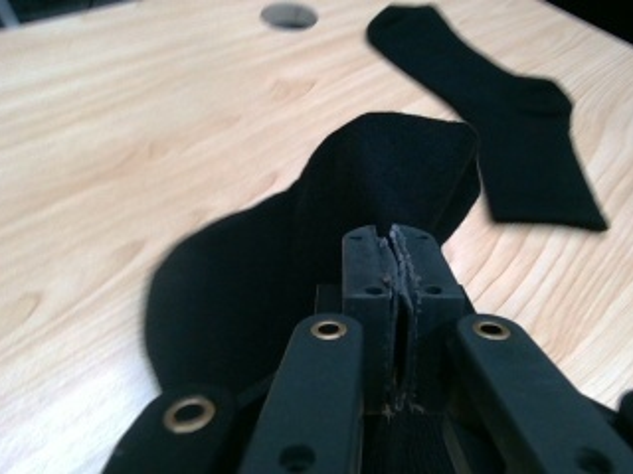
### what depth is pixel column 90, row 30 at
roughly 34.0 cm

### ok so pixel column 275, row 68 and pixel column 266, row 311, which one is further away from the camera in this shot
pixel column 275, row 68

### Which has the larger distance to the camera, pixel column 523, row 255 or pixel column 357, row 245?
pixel column 523, row 255

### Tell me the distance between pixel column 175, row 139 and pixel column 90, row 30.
roughly 14.7 cm

